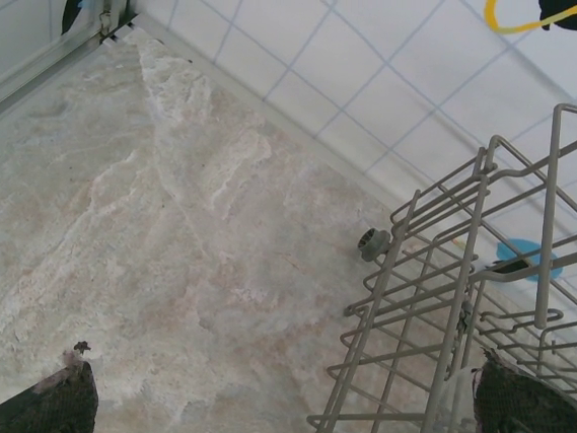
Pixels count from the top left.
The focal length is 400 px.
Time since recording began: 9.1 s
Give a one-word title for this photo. Rack
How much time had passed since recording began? 9.1 s
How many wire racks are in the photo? one rack
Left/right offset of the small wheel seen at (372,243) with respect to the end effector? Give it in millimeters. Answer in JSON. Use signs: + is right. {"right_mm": 85}
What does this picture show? A grey wire rack stands on a mottled stone-look surface beside a white tiled wall, with dark gripper tips at the bottom corners.
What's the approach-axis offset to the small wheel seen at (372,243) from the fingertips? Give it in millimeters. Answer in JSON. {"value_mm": 271}
